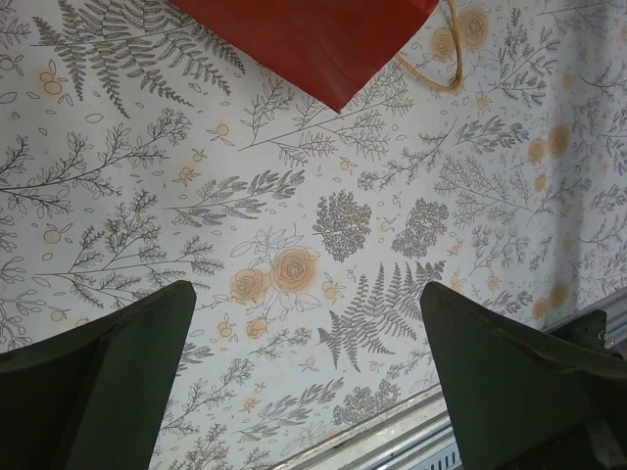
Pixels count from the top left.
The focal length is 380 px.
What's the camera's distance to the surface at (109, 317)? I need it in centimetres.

roughly 10.2 centimeters

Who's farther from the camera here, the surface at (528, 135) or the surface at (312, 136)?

the surface at (528, 135)

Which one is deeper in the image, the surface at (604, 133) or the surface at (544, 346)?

the surface at (604, 133)

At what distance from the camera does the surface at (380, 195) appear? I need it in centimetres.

roughly 35.2 centimeters

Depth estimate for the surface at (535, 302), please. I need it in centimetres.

roughly 48.4 centimeters

